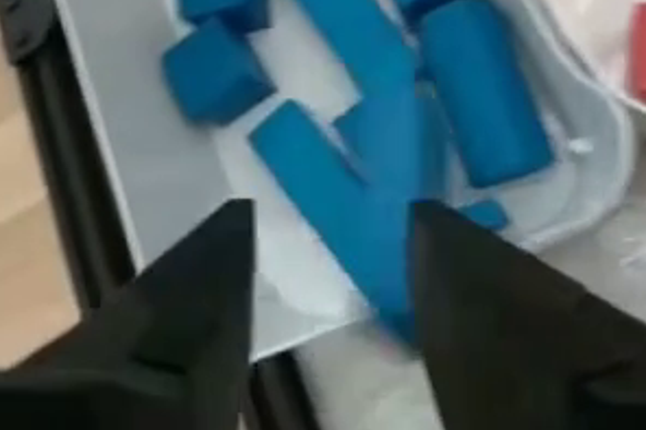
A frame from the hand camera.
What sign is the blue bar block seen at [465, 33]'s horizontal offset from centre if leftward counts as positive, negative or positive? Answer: negative
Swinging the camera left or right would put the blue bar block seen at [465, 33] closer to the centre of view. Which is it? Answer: right
